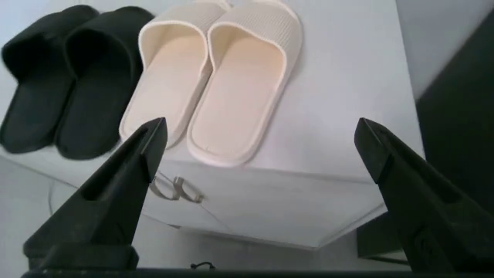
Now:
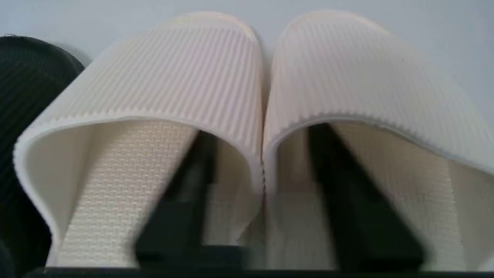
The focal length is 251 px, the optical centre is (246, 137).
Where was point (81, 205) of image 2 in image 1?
[154, 62]
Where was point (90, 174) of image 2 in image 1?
[158, 52]
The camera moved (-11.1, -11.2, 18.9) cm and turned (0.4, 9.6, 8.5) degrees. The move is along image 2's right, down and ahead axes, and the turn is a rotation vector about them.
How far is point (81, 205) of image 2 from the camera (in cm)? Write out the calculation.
In image 1: (154, 62)
Lens distortion: small
Corrected for the turn = (154, 62) rotated by (-0.4, -9.6, -8.5) degrees = (92, 77)
Shift in y = 77 − 205 = -128 px
Pixels from centre = 77 − 137 = -60 px
Depth = (focal length × move down − pixels from centre × move ahead) ÷ shift = (251 × (-11.2) − (-60) × 18.9) ÷ (-128) = (-2811.2 − (-1134)) ÷ (-128) = -1677.2 ÷ (-128) = 13.1 cm
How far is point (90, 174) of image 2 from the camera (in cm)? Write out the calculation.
In image 1: (158, 52)
Lens distortion: small
Corrected for the turn = (158, 52) rotated by (-0.4, -9.6, -8.5) degrees = (95, 65)
Shift in y = 65 − 174 = -109 px
Pixels from centre = 65 − 137 = -72 px
Depth = (focal length × move down − pixels from centre × move ahead) ÷ shift = (251 × (-11.2) − (-72) × 18.9) ÷ (-109) = (-2811.2 − (-1360.8)) ÷ (-109) = -1450.4 ÷ (-109) = 13.3 cm
